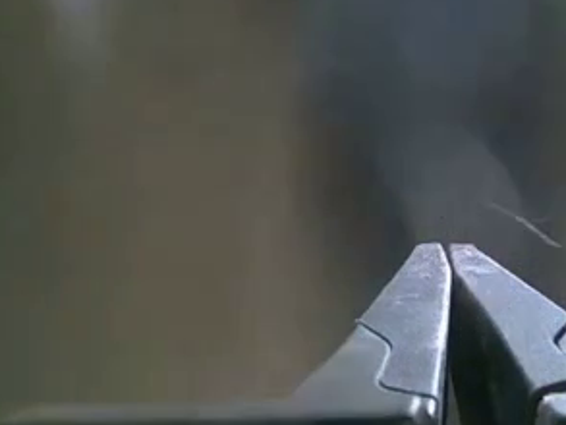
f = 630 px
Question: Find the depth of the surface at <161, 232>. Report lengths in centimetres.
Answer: 21.9

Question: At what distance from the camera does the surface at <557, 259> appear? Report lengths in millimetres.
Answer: 204

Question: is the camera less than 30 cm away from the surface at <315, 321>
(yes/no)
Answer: yes

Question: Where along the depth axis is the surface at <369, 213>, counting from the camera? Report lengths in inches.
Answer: 8.6

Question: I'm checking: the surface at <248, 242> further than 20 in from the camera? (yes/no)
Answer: no

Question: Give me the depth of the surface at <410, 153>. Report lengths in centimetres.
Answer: 23.2

